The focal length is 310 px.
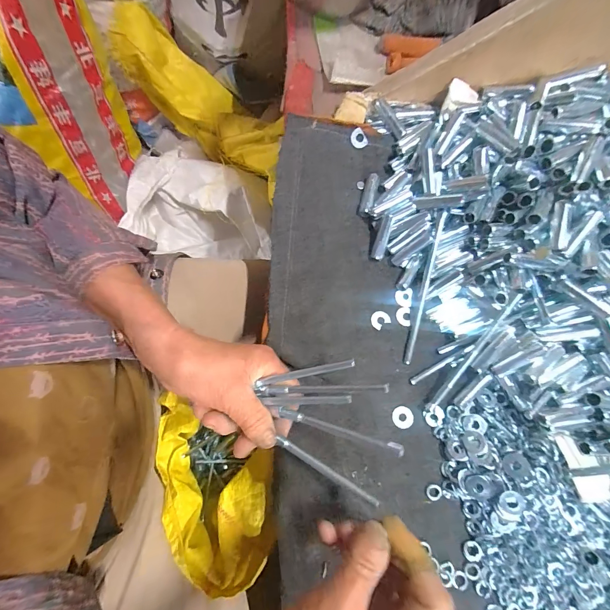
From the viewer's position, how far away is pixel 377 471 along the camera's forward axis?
279mm

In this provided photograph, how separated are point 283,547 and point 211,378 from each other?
0.179 m

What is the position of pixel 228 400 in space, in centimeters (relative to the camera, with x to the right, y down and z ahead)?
(-5.8, 7.2, 23.0)

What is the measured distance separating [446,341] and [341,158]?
0.213m

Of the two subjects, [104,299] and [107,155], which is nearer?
[104,299]

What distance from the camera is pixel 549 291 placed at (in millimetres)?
272

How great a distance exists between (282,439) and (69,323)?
17.5 cm

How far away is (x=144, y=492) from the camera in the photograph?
0.372 meters

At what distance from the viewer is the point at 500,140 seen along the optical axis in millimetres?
291

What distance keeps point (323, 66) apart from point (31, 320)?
37.6cm

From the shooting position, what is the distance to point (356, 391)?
227 mm

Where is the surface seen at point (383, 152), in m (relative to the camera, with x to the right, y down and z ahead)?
(0.083, -0.161, 0.323)

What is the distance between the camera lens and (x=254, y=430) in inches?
9.39

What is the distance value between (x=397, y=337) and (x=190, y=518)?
0.347 meters

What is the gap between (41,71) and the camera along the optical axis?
1.621 ft

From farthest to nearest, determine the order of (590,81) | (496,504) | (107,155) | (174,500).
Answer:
(107,155), (174,500), (590,81), (496,504)

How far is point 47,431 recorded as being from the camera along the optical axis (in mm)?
204

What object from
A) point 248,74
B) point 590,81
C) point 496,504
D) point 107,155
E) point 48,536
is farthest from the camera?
point 248,74

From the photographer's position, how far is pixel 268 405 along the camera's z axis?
9.87 inches

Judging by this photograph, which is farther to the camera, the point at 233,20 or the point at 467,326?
the point at 233,20

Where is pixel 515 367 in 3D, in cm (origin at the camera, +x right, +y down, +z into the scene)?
(17.9, 5.3, 26.0)

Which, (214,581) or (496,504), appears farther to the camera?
(214,581)

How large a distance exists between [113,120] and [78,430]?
26.73 inches
